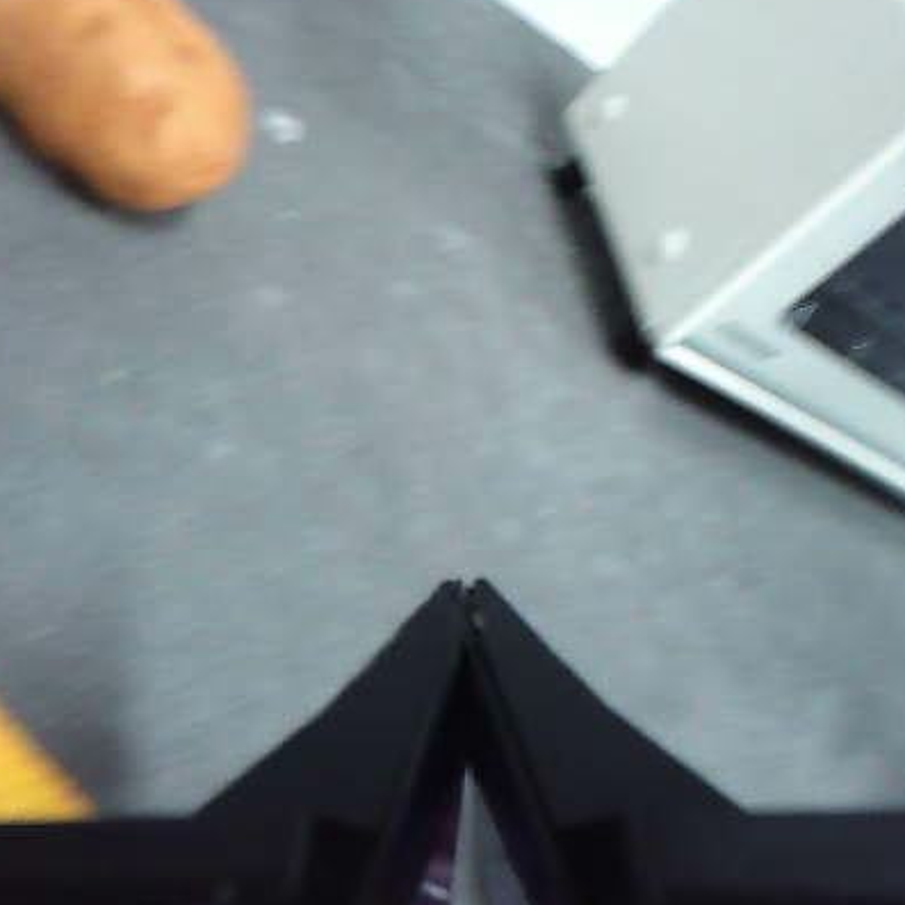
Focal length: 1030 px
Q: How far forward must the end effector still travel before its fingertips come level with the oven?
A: 34.9 cm.
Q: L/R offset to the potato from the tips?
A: Left: 10.2 cm.
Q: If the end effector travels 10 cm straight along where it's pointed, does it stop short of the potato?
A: Yes.
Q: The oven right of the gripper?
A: Yes.
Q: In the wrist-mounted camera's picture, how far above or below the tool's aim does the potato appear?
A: Up: 5.5 cm.
